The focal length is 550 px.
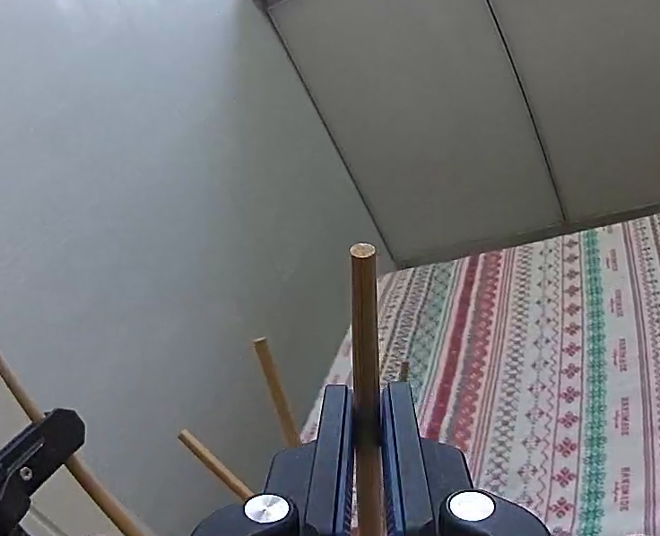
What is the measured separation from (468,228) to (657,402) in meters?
0.785

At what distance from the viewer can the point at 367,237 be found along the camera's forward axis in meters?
1.182

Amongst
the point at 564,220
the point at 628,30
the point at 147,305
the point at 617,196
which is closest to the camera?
the point at 147,305

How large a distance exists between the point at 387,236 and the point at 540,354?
2.478ft

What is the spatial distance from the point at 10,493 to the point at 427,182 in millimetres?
1048

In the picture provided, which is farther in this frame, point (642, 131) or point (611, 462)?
point (642, 131)

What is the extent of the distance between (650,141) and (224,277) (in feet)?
2.594

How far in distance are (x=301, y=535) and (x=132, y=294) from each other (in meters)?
0.626

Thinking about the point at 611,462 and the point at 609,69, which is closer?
the point at 611,462

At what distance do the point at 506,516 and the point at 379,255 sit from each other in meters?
1.155

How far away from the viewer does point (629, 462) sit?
0.362 metres

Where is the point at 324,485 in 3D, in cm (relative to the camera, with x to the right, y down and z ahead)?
(-0.1, 3.6, 8.8)

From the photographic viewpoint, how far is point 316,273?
1001 mm

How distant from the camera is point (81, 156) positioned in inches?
24.28

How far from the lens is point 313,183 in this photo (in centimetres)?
104.3

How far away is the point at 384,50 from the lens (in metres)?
0.974

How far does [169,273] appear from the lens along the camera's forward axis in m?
0.710

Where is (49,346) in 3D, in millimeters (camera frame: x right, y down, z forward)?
(-305, 85, 543)

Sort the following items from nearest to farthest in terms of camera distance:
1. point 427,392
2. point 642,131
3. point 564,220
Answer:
point 427,392 < point 642,131 < point 564,220

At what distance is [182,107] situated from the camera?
0.778m

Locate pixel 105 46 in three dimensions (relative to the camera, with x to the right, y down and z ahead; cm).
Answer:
(-31.0, -29.8, 66.6)

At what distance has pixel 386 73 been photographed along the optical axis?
1003 millimetres

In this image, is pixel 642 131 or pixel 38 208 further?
pixel 642 131
